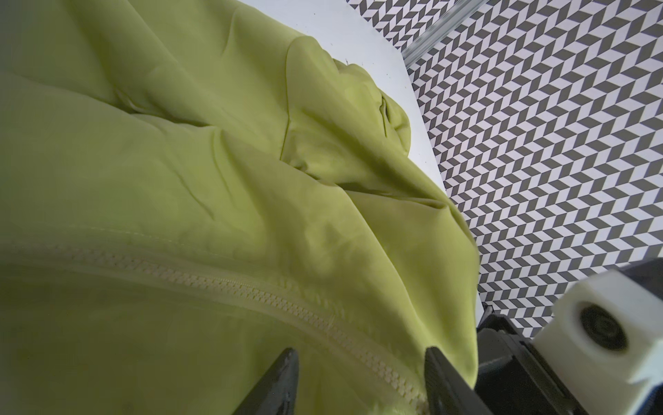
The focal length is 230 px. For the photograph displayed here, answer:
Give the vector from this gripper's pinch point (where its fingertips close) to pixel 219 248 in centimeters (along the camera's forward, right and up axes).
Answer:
(3.4, -7.4, 3.9)

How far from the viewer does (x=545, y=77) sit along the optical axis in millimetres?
517

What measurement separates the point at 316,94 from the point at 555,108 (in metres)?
0.59

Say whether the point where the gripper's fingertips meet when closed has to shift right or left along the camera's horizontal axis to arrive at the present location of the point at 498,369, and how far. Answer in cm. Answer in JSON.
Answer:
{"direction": "right", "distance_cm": 8.8}

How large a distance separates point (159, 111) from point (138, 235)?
0.08 meters

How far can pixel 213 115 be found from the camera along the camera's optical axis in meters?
0.15

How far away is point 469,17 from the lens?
1.909 ft

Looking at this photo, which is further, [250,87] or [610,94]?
[610,94]

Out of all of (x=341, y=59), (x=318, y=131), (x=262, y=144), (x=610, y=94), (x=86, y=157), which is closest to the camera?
(x=86, y=157)

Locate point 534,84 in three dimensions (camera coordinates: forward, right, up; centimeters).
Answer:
(52.8, 40.8, 30.3)

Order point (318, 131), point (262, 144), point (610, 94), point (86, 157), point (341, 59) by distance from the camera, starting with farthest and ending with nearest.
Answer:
point (610, 94), point (341, 59), point (318, 131), point (262, 144), point (86, 157)

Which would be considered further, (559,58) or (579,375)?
(559,58)

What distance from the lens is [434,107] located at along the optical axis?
2.176 feet

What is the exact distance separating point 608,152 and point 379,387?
0.67 meters

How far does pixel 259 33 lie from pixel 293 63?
3.1cm

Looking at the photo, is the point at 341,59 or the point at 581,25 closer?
the point at 341,59

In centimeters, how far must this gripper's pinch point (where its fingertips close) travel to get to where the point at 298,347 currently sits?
4.0

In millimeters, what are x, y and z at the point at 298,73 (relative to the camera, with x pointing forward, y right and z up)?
(180, -43, 110)

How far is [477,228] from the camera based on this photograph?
0.65m

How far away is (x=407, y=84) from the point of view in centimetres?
60.2

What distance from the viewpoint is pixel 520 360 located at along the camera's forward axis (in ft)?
0.46

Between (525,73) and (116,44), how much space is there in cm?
70.3

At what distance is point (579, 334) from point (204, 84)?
0.25 m

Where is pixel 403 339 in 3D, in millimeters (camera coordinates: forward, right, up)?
(106, 22, -48)

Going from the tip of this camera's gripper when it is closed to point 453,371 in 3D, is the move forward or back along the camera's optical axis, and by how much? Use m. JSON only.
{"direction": "back", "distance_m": 0.019}

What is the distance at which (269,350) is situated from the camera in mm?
123

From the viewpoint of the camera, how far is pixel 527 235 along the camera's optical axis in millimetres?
578
